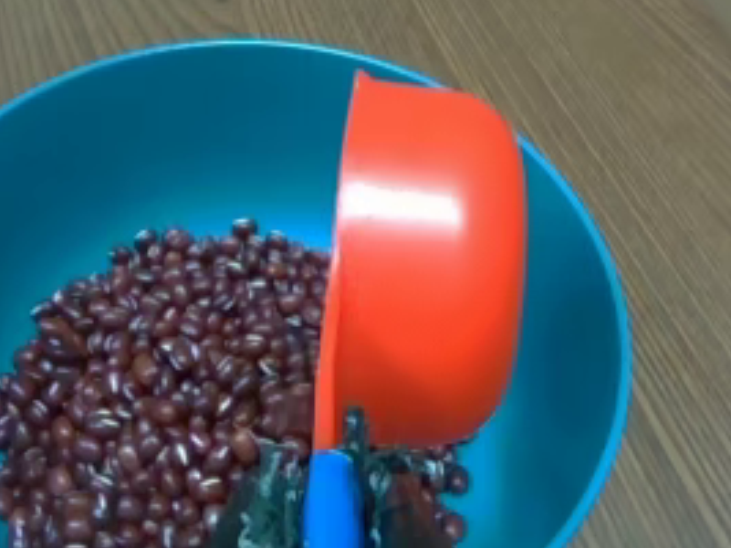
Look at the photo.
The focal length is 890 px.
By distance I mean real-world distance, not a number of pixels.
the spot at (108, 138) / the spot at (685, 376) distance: 21.7 cm.
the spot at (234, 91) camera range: 25.3 cm.
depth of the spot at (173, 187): 26.7 cm.
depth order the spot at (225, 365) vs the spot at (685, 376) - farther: The spot at (685, 376).
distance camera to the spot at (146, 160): 25.7 cm.
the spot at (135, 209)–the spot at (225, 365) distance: 6.4 cm.
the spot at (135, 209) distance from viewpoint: 26.2 cm.
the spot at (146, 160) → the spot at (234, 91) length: 3.3 cm.
